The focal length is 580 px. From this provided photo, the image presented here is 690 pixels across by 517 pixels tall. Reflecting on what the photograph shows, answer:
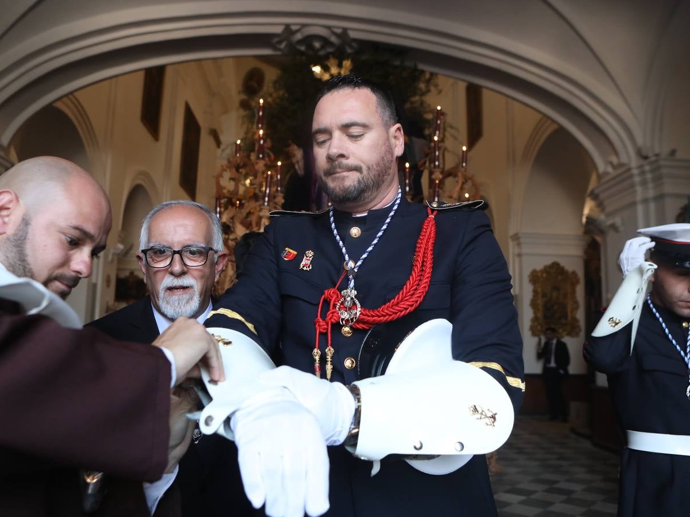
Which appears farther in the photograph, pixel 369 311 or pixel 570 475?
pixel 570 475

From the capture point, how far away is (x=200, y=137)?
1634cm

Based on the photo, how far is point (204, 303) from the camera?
2324 mm

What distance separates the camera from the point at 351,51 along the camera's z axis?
6.20 metres

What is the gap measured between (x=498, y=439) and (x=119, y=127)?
397 inches

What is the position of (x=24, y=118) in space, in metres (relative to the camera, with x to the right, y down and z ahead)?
(-3.33, -1.45, 6.06)

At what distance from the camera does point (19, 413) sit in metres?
0.90

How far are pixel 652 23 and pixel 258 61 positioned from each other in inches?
568

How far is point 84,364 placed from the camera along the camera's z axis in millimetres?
948

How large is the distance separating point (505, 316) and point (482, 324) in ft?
0.20

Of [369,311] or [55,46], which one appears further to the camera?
[55,46]

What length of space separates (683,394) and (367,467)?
1.92 metres

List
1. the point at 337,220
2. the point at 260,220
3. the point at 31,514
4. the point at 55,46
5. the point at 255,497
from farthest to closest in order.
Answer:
the point at 55,46
the point at 260,220
the point at 337,220
the point at 31,514
the point at 255,497

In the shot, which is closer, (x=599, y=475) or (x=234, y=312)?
(x=234, y=312)

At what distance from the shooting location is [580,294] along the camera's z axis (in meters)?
10.6

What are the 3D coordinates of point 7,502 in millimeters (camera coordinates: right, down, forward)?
(-603, 437, 1046)

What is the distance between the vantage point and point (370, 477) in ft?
4.42

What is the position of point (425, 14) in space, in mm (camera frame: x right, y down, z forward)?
(849, -2586, 6063)

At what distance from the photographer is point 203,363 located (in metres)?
1.14

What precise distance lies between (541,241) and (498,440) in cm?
1025

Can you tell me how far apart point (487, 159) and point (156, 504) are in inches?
462

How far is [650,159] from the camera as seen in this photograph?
19.2ft

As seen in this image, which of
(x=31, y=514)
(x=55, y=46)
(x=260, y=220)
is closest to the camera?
(x=31, y=514)
